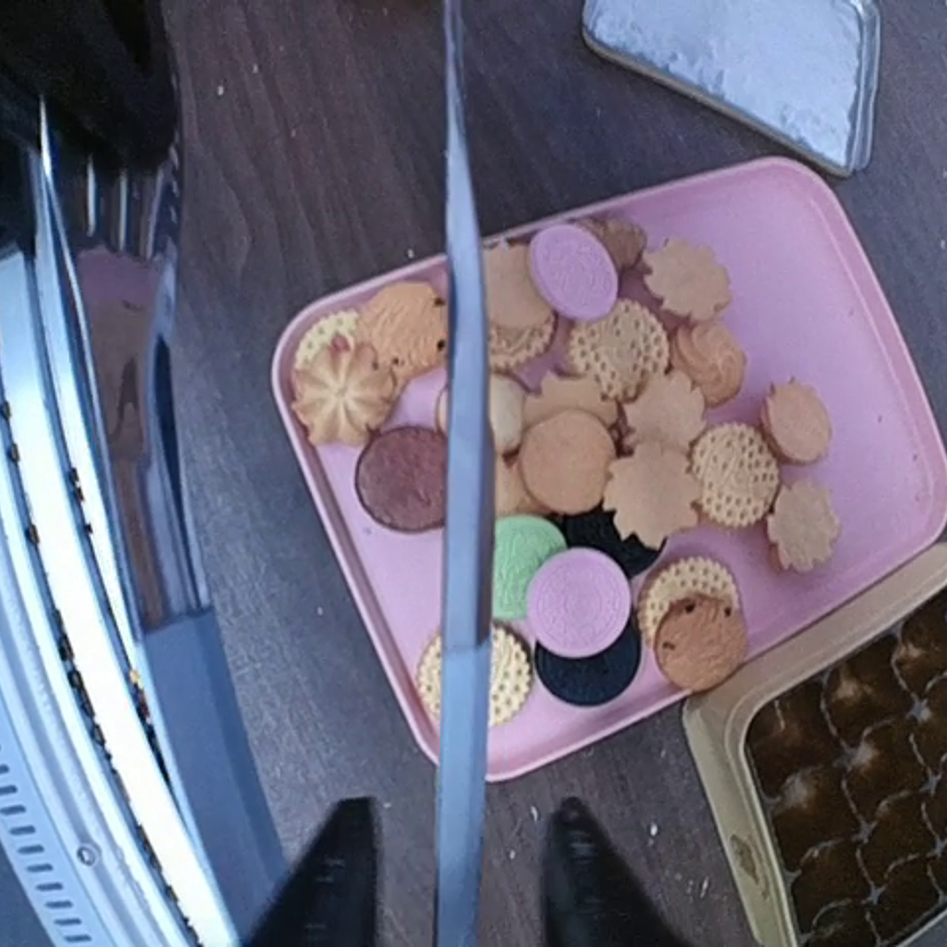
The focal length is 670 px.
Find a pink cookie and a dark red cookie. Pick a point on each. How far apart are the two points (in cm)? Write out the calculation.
Pink cookie: at (579, 592), depth: about 26.4 cm
Dark red cookie: at (403, 462), depth: about 26.8 cm
Offset across the image: about 8.8 cm
Depth offset = 26.8 - 26.4 = 0.4 cm
Total distance = sqrt(offset across the image^2 + depth offset^2) = sqrt(8.8^2 + 0.4^2) = 8.8 cm
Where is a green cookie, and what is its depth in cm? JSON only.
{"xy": [525, 541], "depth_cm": 26.7}
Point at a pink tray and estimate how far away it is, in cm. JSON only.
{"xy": [809, 316], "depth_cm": 30.5}
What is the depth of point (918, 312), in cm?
31.5
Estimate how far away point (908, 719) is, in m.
0.24
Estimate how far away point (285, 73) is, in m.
0.30
